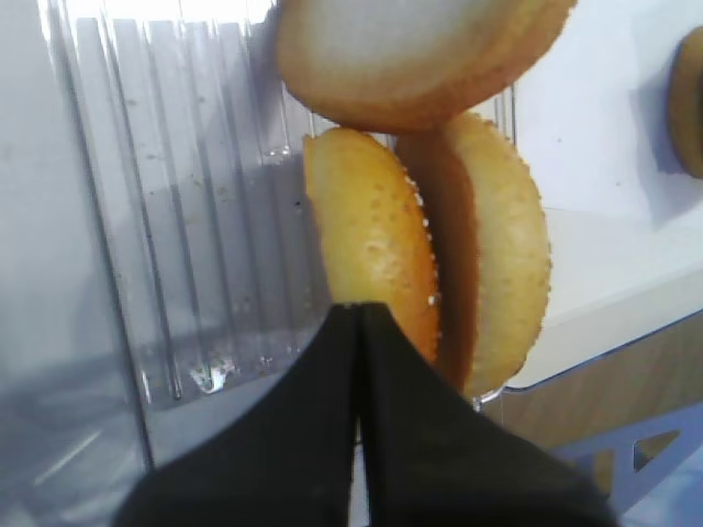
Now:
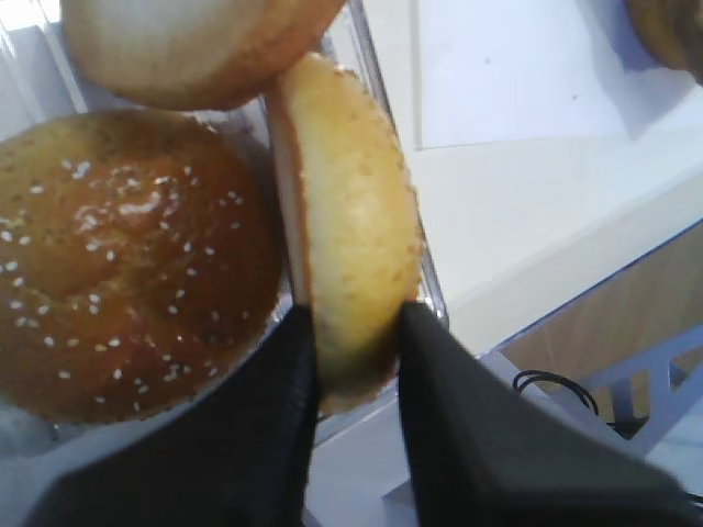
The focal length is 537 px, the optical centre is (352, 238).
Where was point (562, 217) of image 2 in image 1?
[594, 284]
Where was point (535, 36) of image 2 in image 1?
[597, 129]
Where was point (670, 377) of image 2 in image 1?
[634, 459]
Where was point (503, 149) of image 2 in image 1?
[559, 216]
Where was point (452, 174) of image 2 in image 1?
hidden
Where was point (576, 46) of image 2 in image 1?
[625, 143]
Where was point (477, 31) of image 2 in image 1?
[556, 115]
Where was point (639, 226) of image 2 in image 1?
[653, 305]
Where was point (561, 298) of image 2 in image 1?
[584, 354]
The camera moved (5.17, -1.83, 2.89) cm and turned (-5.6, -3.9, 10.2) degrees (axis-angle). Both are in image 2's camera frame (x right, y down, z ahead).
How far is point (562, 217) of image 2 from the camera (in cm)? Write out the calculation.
Same point in image 1: (594, 284)
Lens distortion: small
Without the rotation = (594, 284) rotated by (5.6, 3.9, -10.2) degrees = (639, 184)
Disparity in x = 639 − 562 = 77 px
Pixels from centre = 639 − 352 = 287 px
Depth = (focal length × move right − pixels from centre × move ahead) ÷ disparity = (537 × 5.17 − 287 × 2.89) ÷ 77 = (2776.29 − 829.43) ÷ 77 = 1946.86 ÷ 77 = 25.3 cm
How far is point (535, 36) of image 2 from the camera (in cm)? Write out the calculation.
Same point in image 1: (597, 129)
Lens distortion: small
Without the rotation = (597, 129) rotated by (5.6, 3.9, -10.2) degrees = (621, 20)
Disparity in x = 621 − 535 = 86 px
Pixels from centre = 621 − 352 = 269 px
Depth = (focal length × move right − pixels from centre × move ahead) ÷ disparity = (537 × 5.17 − 269 × 2.89) ÷ 86 = (2776.29 − 777.41) ÷ 86 = 1998.88 ÷ 86 = 23.2 cm
